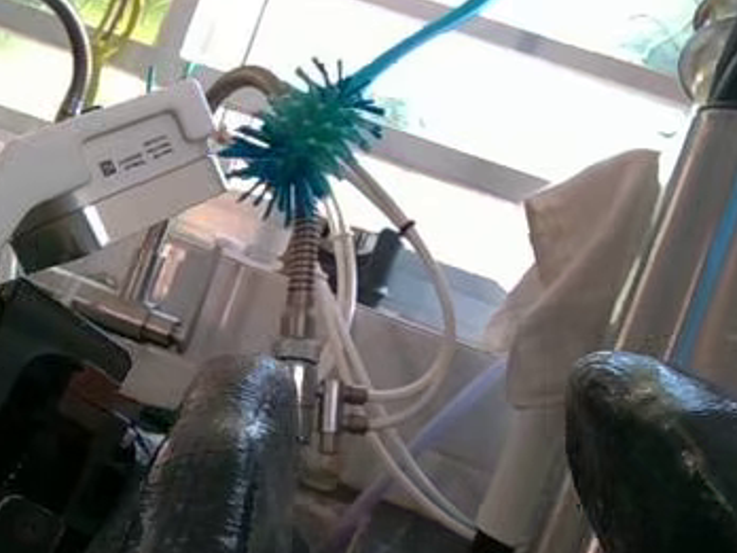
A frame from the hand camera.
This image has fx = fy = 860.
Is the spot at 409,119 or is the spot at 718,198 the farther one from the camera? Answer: the spot at 409,119
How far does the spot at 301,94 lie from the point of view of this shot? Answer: 46.1 cm
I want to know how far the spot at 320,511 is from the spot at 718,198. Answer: 33.7 cm
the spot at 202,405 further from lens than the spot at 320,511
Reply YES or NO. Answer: NO
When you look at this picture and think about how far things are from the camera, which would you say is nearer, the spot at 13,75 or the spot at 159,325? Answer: the spot at 159,325
